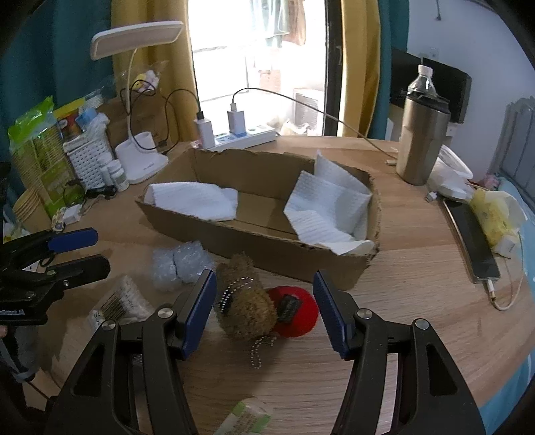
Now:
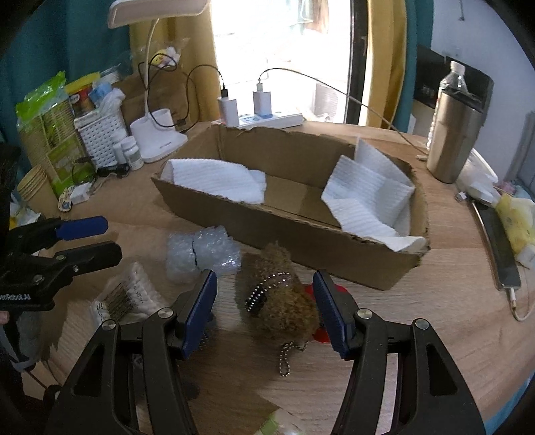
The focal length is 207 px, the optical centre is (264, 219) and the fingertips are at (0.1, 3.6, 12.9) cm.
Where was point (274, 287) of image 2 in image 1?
[238, 289]
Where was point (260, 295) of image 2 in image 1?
[228, 297]
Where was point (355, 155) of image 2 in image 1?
[314, 170]
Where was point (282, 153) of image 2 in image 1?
[250, 171]
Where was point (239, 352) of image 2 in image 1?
[215, 349]
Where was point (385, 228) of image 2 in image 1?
[340, 234]
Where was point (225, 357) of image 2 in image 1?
[204, 353]
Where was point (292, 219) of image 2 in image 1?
[249, 232]
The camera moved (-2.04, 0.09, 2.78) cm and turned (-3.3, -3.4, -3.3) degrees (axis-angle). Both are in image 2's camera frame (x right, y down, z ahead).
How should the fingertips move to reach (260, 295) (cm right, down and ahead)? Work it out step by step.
Same point in image 1: (228, 297)
Lens distortion: too large to triangulate
Estimated depth ≈ 13.1 cm
Right of the camera ≈ -0.2 cm
Down from the camera ≈ 5.1 cm
Offset = (right, down, depth) - fingertips = (-0.2, 5.1, 13.1) - (0.1, 3.6, 12.9) = (-0.3, 1.5, 0.2) cm
Would closing now pinch that exact spot? maybe
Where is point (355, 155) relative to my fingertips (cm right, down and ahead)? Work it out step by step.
Same point in image 1: (314, 170)
Lens distortion: too large to triangulate
Estimated depth ≈ 19.3 cm
Right of the camera ≈ 9.5 cm
Down from the camera ≈ -6.7 cm
Offset = (right, down, depth) - fingertips = (9.5, -6.7, 19.3) - (0.1, 3.6, 12.9) = (9.4, -10.3, 6.4) cm
Would closing now pinch that exact spot? no
